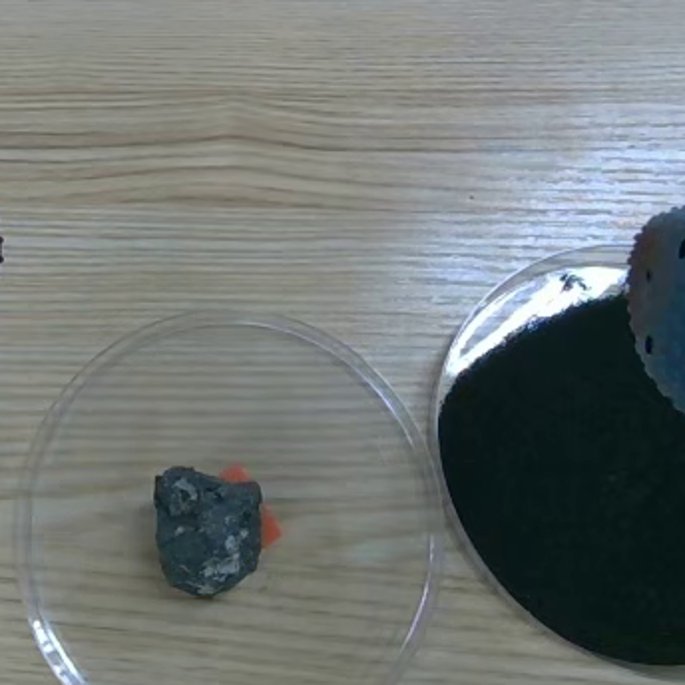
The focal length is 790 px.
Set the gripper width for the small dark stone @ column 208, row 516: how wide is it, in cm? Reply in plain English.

The small dark stone @ column 208, row 516 measures 2.2 centimeters across.

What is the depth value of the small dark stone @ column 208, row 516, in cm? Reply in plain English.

The range from the camera to the small dark stone @ column 208, row 516 is 15.9 centimeters.

